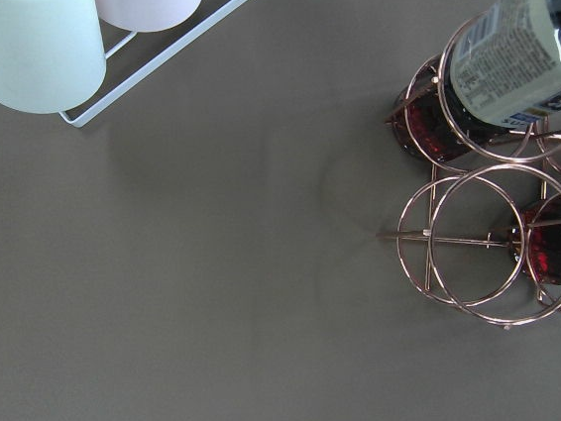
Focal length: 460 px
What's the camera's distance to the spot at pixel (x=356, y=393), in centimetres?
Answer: Approximately 35.7 centimetres.
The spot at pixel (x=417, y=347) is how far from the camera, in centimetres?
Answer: It's about 36.1 centimetres away.
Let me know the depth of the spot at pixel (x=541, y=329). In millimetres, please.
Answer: I'd estimate 366 millimetres.
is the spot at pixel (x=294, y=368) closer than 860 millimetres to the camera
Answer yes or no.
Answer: Yes.
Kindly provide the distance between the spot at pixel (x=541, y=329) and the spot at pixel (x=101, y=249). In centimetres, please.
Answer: Estimated: 35.0 centimetres.
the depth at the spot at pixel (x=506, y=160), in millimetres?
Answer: The spot at pixel (x=506, y=160) sits about 315 millimetres away.
